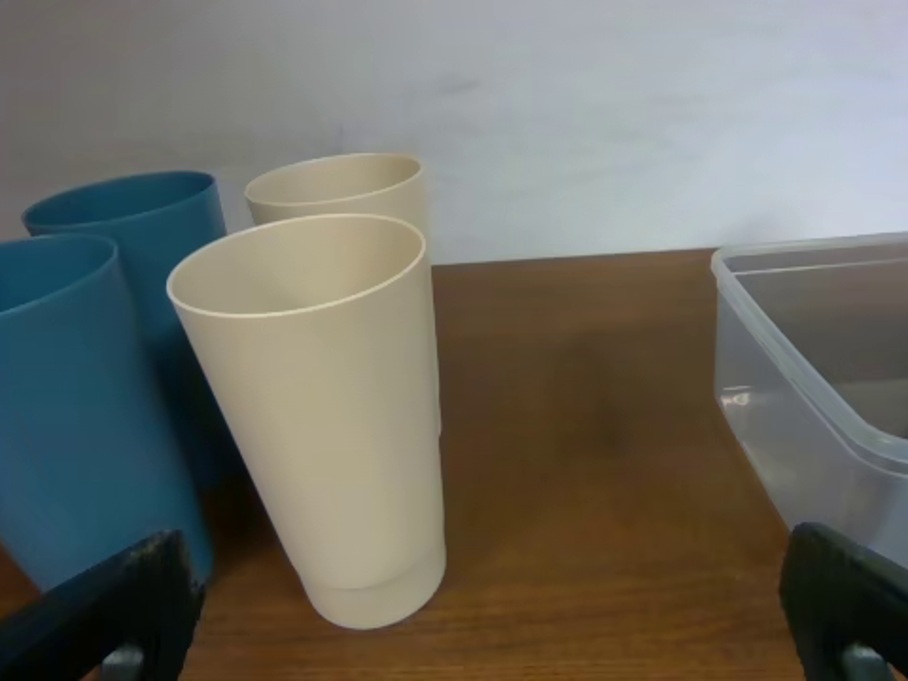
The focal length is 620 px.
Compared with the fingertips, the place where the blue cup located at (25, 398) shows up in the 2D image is higher.
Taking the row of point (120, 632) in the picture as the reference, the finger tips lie above it.
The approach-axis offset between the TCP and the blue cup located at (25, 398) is 109 millimeters.
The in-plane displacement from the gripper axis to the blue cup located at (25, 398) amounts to 162 millimeters to the left and 38 millimeters down.
